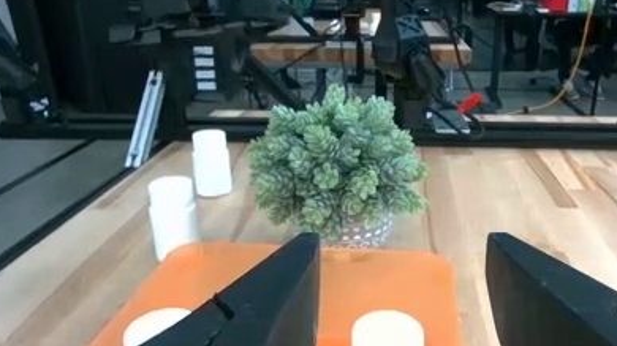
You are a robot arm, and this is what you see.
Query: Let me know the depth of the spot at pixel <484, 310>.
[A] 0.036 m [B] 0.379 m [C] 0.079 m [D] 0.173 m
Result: [B]
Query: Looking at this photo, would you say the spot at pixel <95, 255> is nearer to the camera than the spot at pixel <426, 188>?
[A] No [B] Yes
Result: [B]
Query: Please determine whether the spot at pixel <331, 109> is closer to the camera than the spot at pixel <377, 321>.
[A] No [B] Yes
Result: [A]
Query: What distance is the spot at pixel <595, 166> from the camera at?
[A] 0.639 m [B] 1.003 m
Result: [A]
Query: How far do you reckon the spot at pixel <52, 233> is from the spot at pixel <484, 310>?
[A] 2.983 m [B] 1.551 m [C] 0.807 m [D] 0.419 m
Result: [D]
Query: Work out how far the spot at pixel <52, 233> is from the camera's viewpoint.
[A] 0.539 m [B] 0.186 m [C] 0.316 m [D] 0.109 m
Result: [A]
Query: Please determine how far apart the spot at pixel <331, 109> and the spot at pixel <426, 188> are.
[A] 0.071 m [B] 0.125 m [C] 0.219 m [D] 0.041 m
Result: [C]
